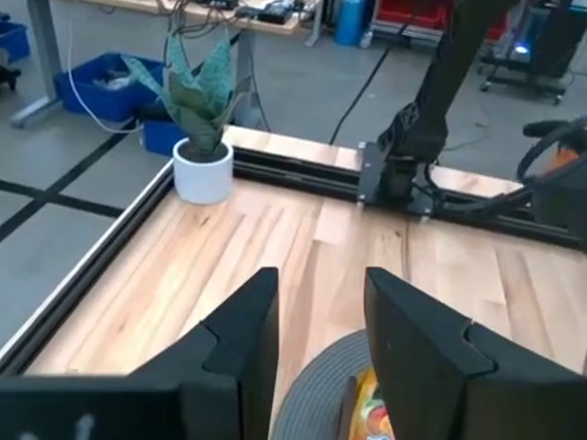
lens-to-spot at pixel (65, 82) distance ... 2.7 m
the spot at pixel (129, 315) observed depth ... 0.5 m
the spot at pixel (512, 95) distance from viewpoint ... 3.7 m
farther target (the spot at pixel (222, 228), the spot at pixel (4, 127)) ... The spot at pixel (4, 127)
lens-to-spot at pixel (353, 82) distance ... 3.7 m
sensor-to-spot at pixel (100, 210) distance ... 2.0 m
